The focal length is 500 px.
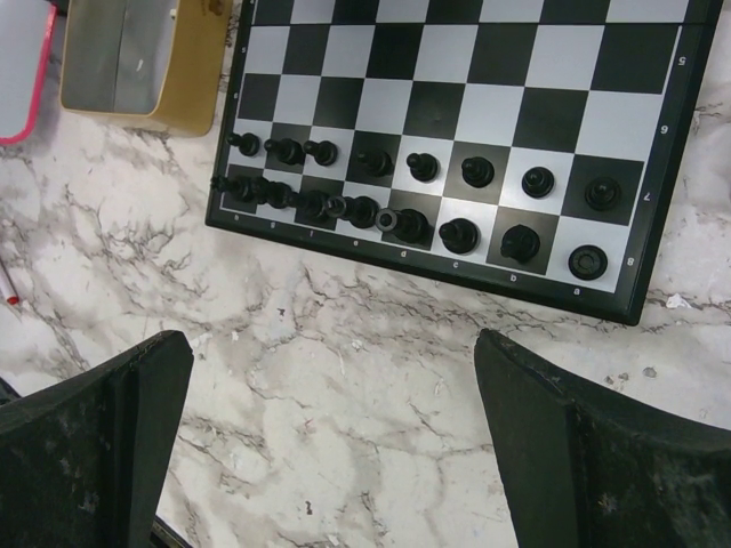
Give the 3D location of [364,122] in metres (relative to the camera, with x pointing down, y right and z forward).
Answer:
(-0.092, -0.001, 0.303)

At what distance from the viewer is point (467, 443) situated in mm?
294

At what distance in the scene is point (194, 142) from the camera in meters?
0.384

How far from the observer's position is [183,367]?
141 mm

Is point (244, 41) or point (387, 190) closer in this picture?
point (387, 190)

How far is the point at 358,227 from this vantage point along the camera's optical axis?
305mm

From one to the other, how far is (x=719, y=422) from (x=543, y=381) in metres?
0.202

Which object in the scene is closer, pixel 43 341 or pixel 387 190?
pixel 387 190

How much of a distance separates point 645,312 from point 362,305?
0.159 meters

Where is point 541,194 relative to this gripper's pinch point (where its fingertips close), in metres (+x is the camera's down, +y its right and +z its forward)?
(-0.061, 0.101, 0.109)

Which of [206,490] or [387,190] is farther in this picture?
[206,490]

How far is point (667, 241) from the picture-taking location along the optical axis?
0.251m

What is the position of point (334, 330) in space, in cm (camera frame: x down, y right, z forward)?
(3.8, -2.1, 33.2)

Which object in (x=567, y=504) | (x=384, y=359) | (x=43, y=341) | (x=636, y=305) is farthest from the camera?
(x=43, y=341)

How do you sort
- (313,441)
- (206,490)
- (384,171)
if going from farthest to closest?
1. (206,490)
2. (313,441)
3. (384,171)

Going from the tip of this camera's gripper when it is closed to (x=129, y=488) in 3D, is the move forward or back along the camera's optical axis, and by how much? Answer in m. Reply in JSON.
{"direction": "back", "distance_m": 0.043}

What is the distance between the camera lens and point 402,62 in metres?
0.292

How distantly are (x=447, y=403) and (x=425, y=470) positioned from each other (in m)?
0.045

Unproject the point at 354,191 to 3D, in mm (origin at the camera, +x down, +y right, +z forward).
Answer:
(-51, -7, 306)

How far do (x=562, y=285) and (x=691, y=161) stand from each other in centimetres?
8.6

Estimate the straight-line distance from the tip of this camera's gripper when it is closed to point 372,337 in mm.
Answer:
173

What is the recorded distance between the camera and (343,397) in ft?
1.079

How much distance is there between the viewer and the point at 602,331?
26.3cm

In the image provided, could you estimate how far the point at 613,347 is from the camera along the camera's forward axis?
10.28 inches

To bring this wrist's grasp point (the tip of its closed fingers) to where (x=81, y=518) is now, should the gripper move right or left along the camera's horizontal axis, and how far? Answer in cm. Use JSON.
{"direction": "left", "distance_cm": 4.1}

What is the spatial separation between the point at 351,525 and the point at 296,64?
12.08 inches
